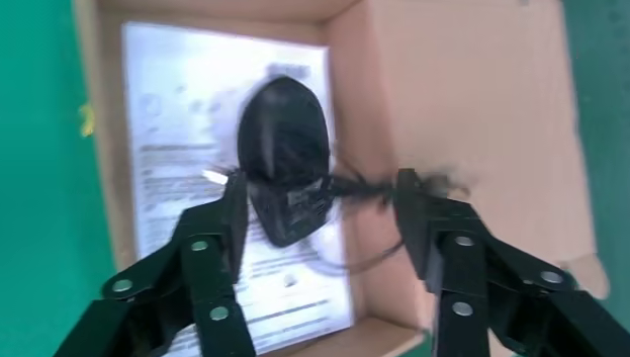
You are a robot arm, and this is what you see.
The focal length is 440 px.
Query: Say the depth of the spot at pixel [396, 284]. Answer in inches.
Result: 12.0
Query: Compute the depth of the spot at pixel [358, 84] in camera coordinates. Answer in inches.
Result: 11.7
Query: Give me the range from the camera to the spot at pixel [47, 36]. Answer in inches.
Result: 9.2
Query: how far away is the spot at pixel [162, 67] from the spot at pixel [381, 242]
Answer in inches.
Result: 7.2
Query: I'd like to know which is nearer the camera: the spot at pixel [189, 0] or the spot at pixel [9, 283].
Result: spot at pixel [9, 283]
